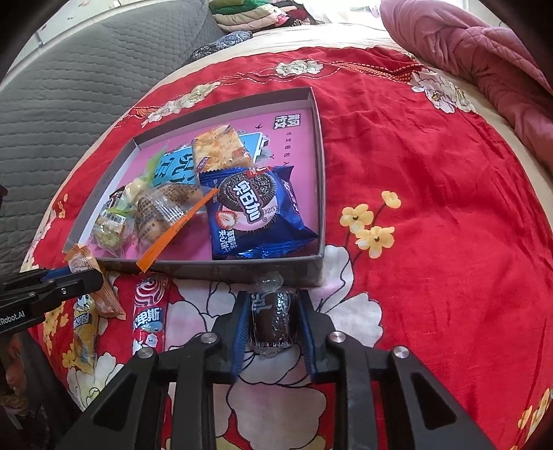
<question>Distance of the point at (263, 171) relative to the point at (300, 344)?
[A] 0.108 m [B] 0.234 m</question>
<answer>[A]</answer>
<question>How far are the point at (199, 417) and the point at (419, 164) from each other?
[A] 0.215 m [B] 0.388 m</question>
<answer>[A]</answer>
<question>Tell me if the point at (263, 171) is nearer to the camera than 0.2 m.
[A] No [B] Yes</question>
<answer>[B]</answer>
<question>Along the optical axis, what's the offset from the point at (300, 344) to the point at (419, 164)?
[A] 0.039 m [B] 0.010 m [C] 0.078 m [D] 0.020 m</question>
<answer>[A]</answer>
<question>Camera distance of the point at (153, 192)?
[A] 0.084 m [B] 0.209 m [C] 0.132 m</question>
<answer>[C]</answer>
